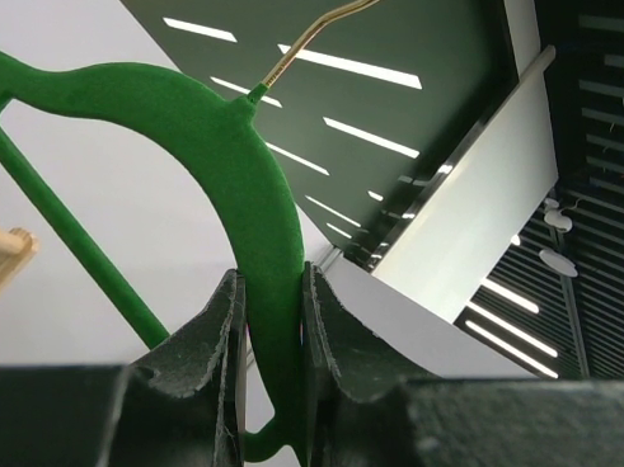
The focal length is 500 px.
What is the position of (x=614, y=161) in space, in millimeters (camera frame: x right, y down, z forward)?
(1277, -305, 2157)

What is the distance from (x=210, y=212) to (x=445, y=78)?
1.063 metres

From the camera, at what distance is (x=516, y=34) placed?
1704 millimetres

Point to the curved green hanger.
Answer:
[250, 165]

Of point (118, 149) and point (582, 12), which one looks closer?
point (118, 149)

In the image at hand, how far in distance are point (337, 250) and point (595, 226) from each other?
185.3cm

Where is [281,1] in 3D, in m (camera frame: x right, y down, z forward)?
(-0.072, -0.547, 1.151)

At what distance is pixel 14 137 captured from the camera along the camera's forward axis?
0.712 meters

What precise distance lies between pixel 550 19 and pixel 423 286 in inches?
41.73

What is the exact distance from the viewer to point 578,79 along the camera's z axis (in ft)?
6.253

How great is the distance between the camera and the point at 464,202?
1.928 metres

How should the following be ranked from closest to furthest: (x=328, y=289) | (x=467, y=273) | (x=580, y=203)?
1. (x=328, y=289)
2. (x=467, y=273)
3. (x=580, y=203)

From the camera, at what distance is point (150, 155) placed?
34.49 inches

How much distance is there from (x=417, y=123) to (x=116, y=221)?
1.154m

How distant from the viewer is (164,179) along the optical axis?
91.4 centimetres

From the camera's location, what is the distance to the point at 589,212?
2.508 m

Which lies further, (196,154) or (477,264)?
(477,264)

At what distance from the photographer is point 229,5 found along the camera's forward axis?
1.061 metres
